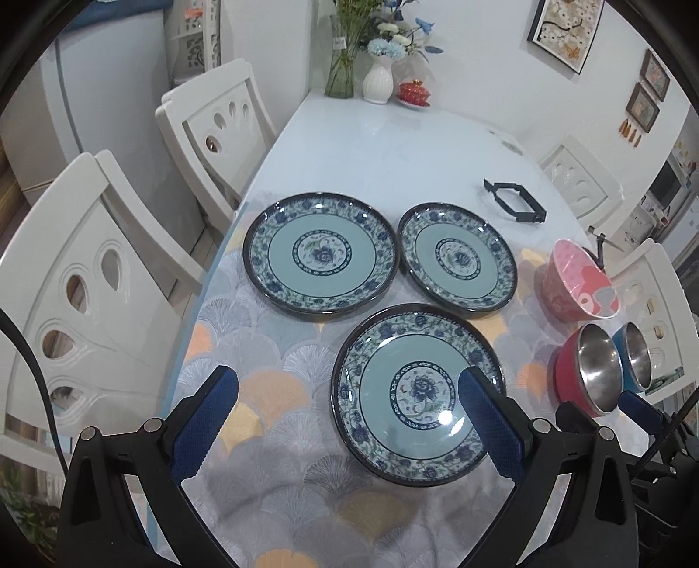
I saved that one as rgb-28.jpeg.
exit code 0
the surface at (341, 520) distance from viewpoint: 16.3 cm.
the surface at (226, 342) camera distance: 23.4 cm.
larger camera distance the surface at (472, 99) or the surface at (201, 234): The surface at (201, 234).
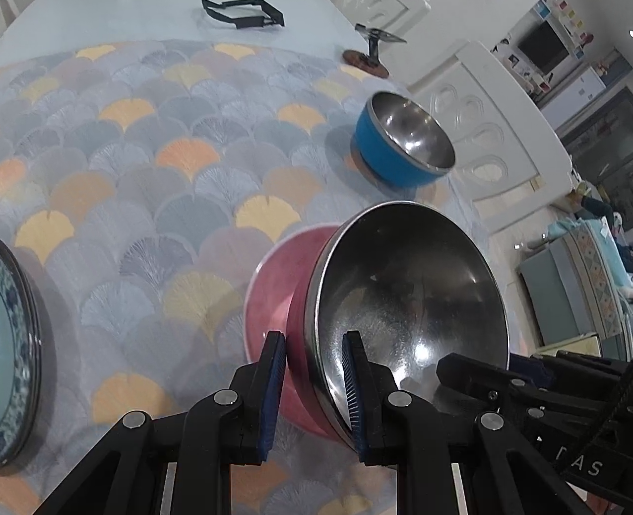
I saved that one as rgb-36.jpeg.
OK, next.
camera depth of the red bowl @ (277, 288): 16.1 cm.
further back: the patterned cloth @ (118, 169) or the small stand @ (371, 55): The small stand.
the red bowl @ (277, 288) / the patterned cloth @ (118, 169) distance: 18.2 cm.
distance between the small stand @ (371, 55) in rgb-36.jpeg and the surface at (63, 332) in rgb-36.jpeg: 57.2 cm.
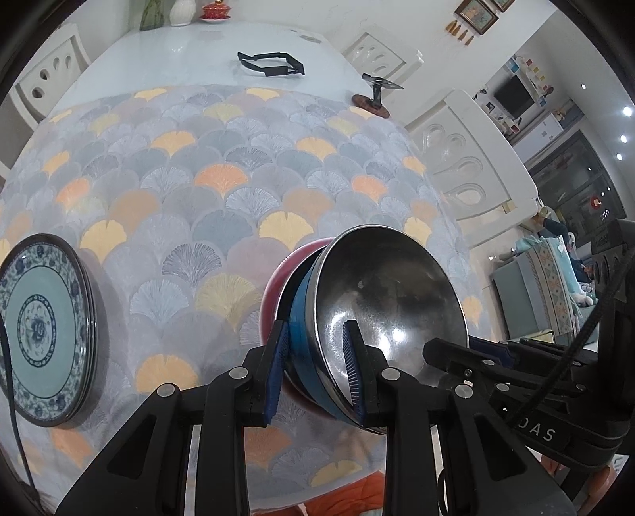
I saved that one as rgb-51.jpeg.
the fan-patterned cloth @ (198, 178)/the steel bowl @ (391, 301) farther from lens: The fan-patterned cloth.
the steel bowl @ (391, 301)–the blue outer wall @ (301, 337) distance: 8.8 cm.
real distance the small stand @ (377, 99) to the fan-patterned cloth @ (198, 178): 41.8 cm.
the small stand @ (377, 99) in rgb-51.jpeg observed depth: 42.5 cm.
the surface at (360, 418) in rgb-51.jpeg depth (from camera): 6.8 cm.
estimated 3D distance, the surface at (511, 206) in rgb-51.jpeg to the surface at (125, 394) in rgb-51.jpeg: 61.9 cm.
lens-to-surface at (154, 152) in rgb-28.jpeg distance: 71.1 cm.
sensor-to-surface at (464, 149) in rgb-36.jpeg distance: 48.0 cm.
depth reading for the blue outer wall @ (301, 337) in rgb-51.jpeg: 10.8 cm.
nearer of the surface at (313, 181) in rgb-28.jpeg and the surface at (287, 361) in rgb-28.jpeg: The surface at (287, 361) in rgb-28.jpeg.
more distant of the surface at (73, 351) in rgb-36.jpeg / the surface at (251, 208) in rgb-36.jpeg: The surface at (251, 208) in rgb-36.jpeg.
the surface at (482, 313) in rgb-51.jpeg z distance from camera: 31.4 cm.
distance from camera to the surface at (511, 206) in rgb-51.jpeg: 34.9 cm.
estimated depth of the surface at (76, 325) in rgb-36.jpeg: 15.8 cm.
